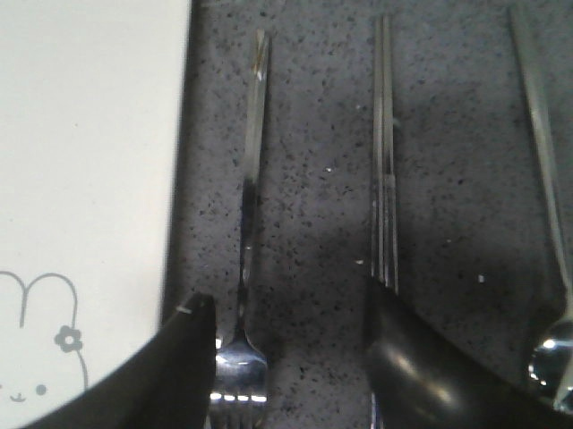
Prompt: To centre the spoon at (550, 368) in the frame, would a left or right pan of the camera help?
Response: right

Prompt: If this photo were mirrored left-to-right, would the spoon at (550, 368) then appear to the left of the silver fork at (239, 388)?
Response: yes

